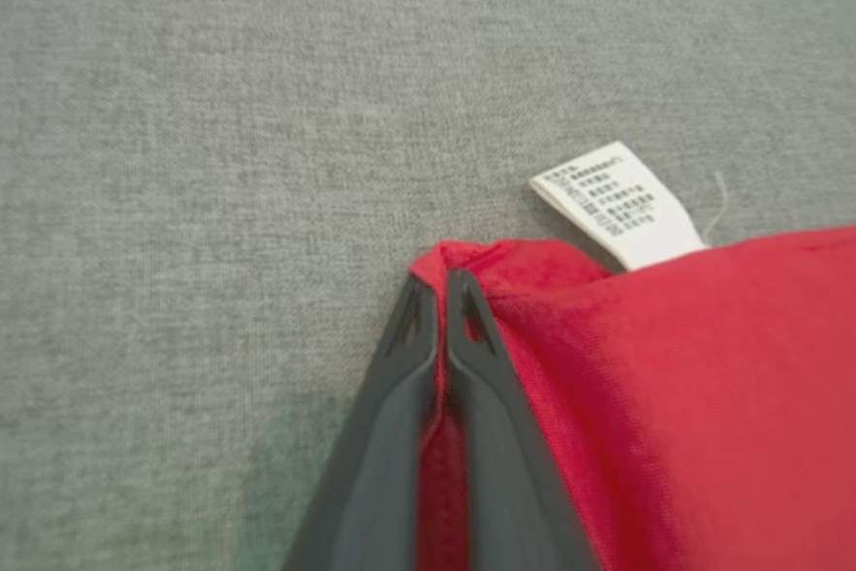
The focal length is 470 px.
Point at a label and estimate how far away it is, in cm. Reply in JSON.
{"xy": [621, 204], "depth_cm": 10.2}
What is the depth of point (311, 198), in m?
0.09
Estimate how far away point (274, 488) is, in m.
0.07
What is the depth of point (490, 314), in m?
0.09
